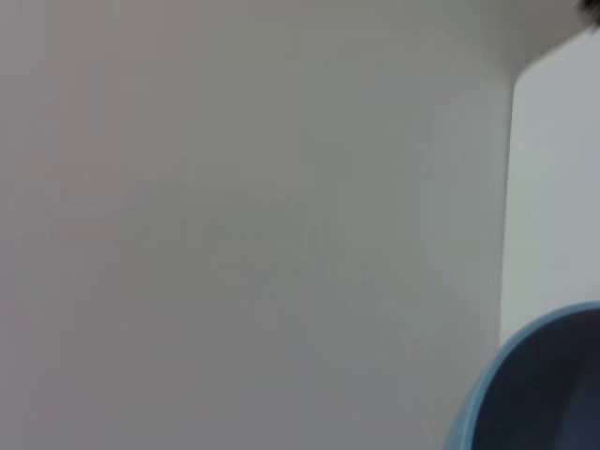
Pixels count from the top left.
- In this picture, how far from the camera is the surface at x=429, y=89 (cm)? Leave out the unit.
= 59.5
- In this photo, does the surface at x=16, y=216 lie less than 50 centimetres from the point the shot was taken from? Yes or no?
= yes
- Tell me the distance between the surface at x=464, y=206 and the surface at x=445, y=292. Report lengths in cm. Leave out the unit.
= 10.5
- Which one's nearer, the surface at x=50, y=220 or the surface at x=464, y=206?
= surface at x=50, y=220
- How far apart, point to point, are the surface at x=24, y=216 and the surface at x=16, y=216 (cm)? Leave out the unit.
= 0.4
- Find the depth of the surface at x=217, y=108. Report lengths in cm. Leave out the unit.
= 42.2
